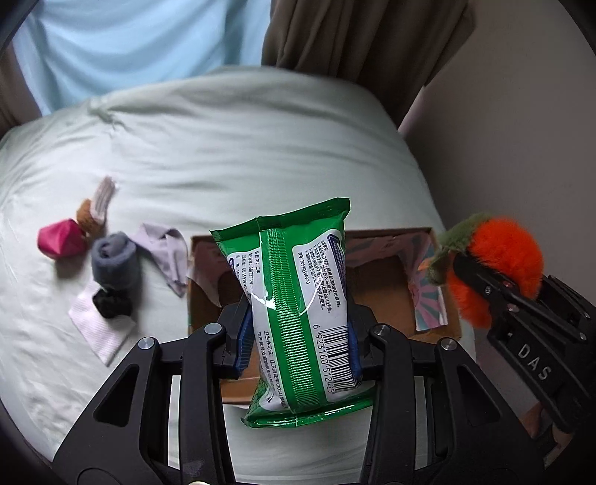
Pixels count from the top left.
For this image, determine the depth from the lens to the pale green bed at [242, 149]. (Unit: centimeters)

41.7

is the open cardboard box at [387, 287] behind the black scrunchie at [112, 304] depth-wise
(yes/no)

Yes

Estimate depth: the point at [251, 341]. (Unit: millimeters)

86

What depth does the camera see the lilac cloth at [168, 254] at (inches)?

11.6

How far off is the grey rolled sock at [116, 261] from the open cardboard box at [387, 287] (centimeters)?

40.1

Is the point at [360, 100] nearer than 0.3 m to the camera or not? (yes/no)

No

